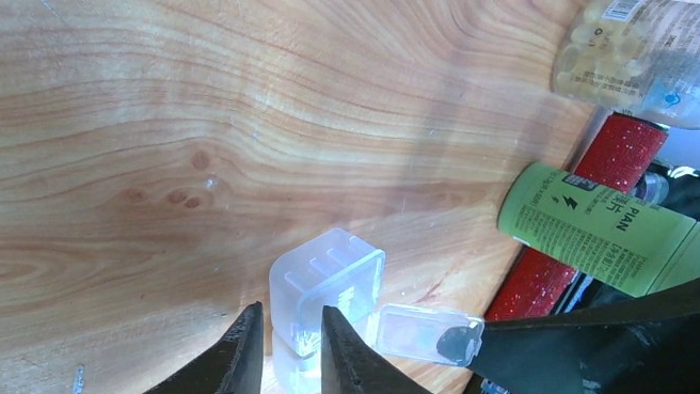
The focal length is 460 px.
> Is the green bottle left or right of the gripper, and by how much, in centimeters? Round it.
Right: 18 cm.
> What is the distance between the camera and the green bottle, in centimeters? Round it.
24 cm.
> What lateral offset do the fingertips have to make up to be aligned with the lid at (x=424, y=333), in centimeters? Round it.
Right: 5 cm.
